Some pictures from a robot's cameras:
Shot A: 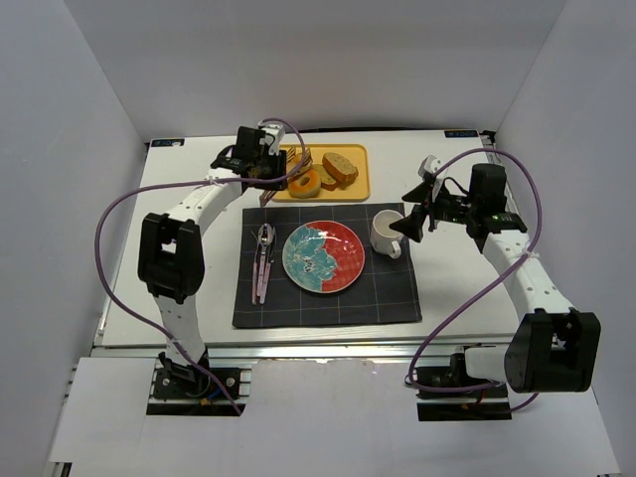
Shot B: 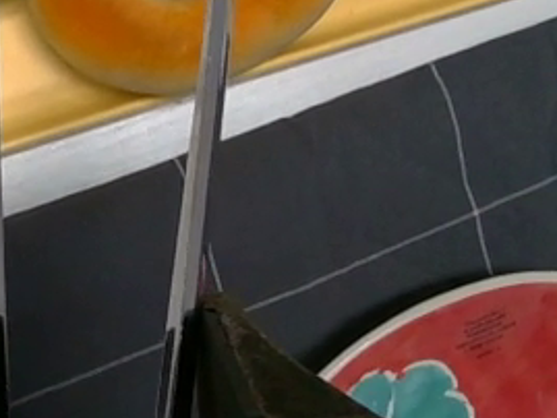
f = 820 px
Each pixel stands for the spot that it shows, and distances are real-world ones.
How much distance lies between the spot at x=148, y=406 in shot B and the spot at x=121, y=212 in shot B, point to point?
6.7 cm
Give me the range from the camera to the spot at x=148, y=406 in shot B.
27.0 cm
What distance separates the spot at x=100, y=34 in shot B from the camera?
22.1 cm
